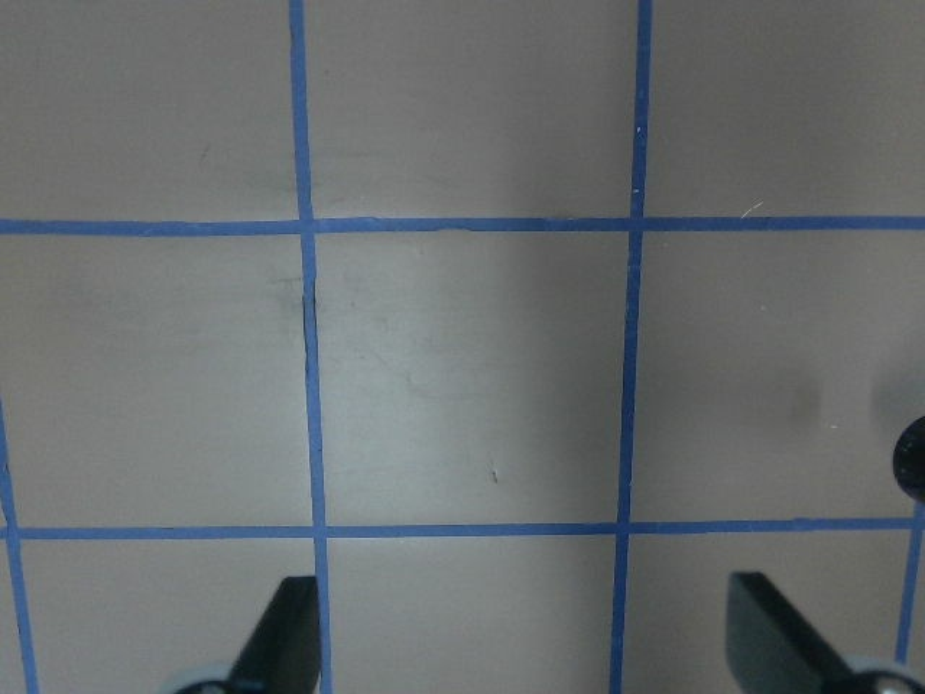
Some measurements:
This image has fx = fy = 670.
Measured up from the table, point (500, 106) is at 0.00 metres.
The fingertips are 0.35 metres off the table.
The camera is 0.50 metres above the table.
